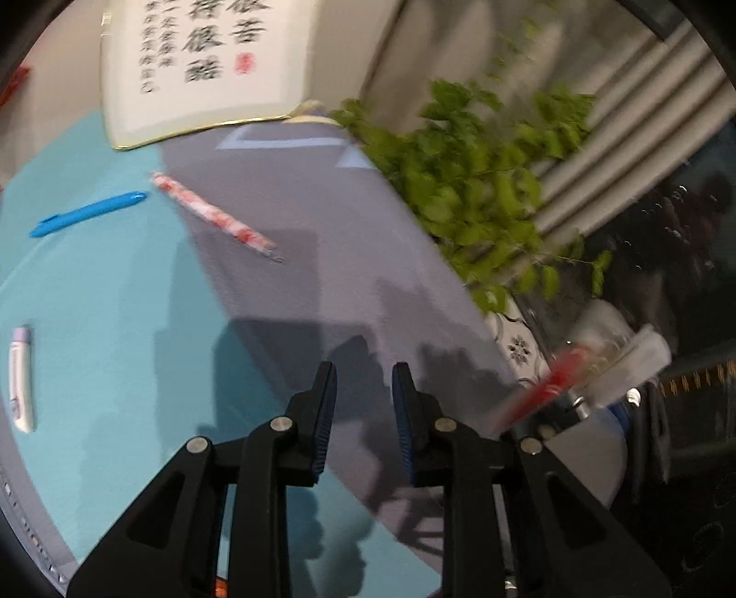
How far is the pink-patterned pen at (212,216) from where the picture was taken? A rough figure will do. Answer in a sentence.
The distance between the camera and the pink-patterned pen at (212,216) comes out to 159 millimeters.
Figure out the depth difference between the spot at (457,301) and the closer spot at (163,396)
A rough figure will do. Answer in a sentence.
The distance from the camera to the spot at (457,301) exceeds that to the spot at (163,396) by 78 millimeters.
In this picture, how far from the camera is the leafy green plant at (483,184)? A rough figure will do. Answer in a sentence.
Measured from the camera, the leafy green plant at (483,184) is 474 millimeters away.
